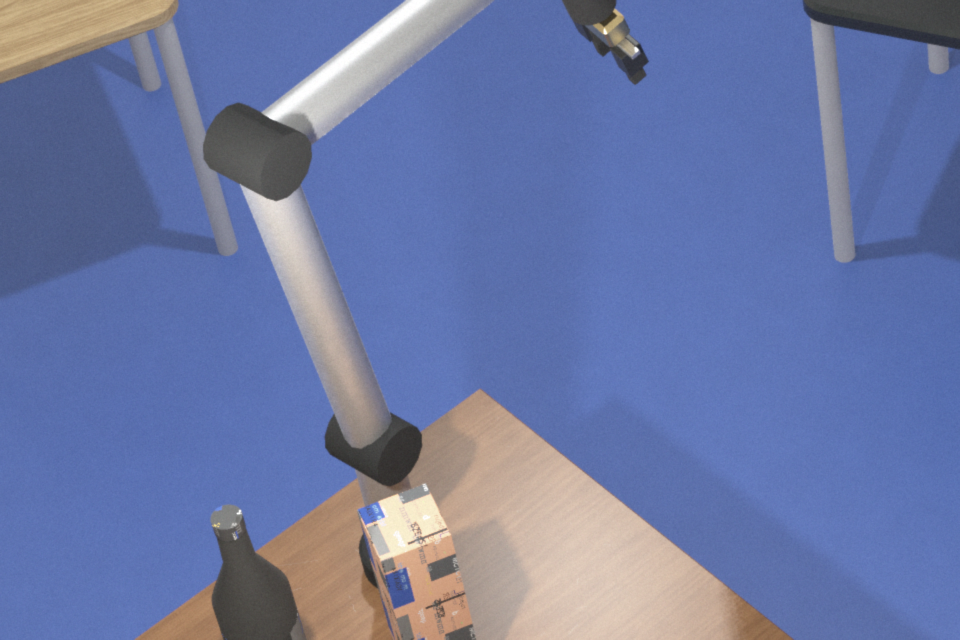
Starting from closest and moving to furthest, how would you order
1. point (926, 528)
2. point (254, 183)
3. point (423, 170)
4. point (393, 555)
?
1. point (254, 183)
2. point (393, 555)
3. point (926, 528)
4. point (423, 170)

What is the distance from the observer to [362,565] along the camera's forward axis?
3.367m

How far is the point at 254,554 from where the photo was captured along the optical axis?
3.096 metres

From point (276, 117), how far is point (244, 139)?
1.58 inches

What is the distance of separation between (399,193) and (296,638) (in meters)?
1.548

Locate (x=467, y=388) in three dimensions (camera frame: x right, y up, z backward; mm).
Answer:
(-16, -90, -4365)

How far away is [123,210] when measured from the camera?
4.694 metres

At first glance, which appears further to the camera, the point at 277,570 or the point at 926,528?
the point at 926,528

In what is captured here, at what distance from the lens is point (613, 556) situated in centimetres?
334.8

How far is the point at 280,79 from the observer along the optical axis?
4835mm

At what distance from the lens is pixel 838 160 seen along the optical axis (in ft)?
14.048

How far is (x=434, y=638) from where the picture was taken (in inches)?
125.92

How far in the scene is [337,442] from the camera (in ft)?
10.599

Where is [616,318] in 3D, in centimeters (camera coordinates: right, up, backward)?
(18.2, 0.2, -441.1)

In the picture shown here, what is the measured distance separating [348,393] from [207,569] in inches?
44.24

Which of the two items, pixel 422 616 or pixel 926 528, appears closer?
pixel 422 616

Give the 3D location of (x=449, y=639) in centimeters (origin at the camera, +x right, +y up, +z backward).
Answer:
(-2.9, -30.9, -320.7)

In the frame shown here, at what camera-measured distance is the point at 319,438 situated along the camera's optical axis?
14.248 ft

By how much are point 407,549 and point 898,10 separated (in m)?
1.268

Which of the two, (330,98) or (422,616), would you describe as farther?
(422,616)

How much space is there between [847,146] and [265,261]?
818 millimetres

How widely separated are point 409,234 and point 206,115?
41.6 centimetres

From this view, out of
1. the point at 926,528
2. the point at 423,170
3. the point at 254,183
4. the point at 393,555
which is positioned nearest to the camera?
the point at 254,183
